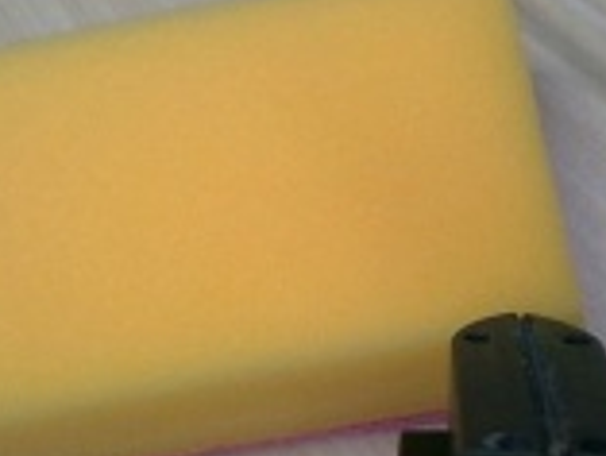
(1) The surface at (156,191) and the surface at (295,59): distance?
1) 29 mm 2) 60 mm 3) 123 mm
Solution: 1) 29 mm
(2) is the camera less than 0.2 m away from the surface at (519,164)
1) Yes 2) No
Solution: 1) Yes
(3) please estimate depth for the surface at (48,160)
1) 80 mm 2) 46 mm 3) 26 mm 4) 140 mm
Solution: 4) 140 mm
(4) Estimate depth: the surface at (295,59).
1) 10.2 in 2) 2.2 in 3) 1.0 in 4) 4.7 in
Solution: 4) 4.7 in
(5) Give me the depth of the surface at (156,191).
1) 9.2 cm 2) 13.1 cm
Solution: 2) 13.1 cm
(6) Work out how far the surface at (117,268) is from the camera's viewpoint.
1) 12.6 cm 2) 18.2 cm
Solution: 1) 12.6 cm
